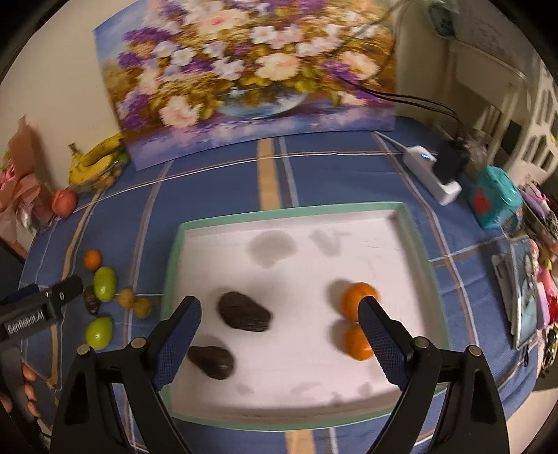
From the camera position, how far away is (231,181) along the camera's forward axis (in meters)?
0.33

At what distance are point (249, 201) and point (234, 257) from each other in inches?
3.42

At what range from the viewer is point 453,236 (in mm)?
235

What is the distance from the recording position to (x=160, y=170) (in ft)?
1.25

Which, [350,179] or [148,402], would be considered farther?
[350,179]

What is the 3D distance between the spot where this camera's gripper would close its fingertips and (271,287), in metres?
0.10

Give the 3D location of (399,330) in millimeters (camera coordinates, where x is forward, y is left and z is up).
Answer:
(73, -50, -38)

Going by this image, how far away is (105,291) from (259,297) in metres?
0.22

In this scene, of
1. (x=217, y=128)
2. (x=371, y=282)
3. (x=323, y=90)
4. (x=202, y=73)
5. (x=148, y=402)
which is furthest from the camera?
(x=217, y=128)

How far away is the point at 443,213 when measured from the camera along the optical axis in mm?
259

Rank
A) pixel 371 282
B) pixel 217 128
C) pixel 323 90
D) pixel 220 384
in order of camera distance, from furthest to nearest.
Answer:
pixel 217 128, pixel 323 90, pixel 371 282, pixel 220 384

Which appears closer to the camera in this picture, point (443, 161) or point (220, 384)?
point (220, 384)

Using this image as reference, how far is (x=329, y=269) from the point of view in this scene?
235 mm

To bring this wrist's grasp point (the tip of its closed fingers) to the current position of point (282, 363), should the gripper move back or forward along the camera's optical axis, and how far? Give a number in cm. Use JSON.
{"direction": "forward", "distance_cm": 5.6}

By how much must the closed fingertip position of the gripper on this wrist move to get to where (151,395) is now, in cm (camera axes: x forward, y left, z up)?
(-8.7, 3.9, -1.0)

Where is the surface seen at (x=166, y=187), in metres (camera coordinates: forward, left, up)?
(0.343, 0.202, 0.095)

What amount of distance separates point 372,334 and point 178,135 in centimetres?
44.7

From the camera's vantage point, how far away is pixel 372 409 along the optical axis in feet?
0.46

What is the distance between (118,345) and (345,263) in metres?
0.31

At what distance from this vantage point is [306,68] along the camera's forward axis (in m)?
0.29

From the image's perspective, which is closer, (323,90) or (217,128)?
(323,90)

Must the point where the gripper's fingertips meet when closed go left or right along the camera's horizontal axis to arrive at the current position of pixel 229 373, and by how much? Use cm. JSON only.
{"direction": "left", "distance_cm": 4.6}

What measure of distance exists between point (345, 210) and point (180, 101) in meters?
0.36

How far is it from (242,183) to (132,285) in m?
0.23

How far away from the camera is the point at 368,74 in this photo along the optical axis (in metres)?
0.29

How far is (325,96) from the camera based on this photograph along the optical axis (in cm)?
33.3

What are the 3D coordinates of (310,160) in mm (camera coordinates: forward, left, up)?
(335, -54, 130)
